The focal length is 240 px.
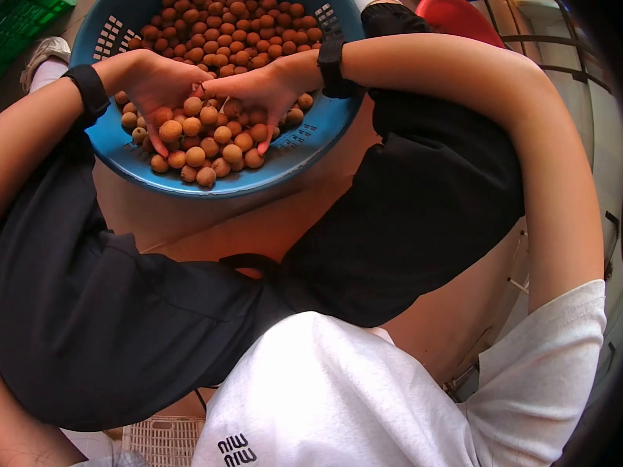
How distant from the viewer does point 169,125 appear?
0.647 ft

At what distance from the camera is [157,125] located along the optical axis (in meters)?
0.198

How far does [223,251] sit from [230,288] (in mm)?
142

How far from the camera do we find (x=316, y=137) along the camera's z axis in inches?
11.03

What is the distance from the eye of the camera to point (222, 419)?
0.122 metres

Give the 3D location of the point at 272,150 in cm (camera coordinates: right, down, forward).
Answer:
(-5.1, -11.3, 30.9)

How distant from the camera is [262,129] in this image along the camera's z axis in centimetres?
25.4

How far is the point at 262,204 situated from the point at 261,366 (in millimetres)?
287

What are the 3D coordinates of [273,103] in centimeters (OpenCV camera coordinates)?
(-4.0, -15.1, 24.7)

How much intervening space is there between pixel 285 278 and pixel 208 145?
0.759 feet

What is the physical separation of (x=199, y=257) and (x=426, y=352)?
1.143 metres

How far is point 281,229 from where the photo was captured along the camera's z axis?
416 millimetres

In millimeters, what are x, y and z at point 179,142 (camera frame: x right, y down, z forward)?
(-146, -105, 227)

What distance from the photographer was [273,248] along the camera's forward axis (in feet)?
1.372

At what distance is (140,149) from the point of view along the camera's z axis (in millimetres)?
232

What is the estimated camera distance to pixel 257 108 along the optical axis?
0.256 metres
